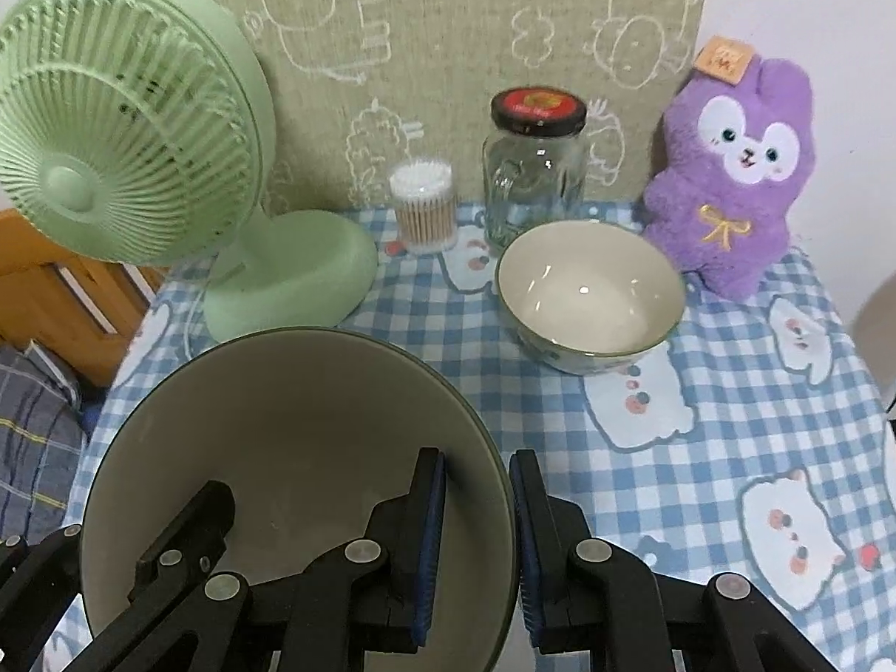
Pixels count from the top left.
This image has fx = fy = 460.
Q: Which way, left or right, should the green desk fan be pushed, as seen from the camera, to bring it to the middle of the picture?
A: right
Q: If someone wrongly assumed the green desk fan and the purple plush toy were equally far from the camera, would they underestimate or overestimate how big the green desk fan is compared with the purple plush toy?
A: overestimate
Q: Shooting from very close at one fixed distance, which of the cotton swab tub located at (424, 208) or the purple plush toy would need fewer photos stitched together to cover all of it?
A: the cotton swab tub
Q: Splitting the image with a vertical line between the green desk fan and the purple plush toy, is the purple plush toy in the left or right part?
A: right
Q: Tapping the purple plush toy on its left edge sends it which way, away from the centre or toward the centre of the image?
A: away from the centre
Q: A case fits the purple plush toy snugly. Would there be room to spare if the cotton swab tub located at (424, 208) were put in it instead?
A: yes
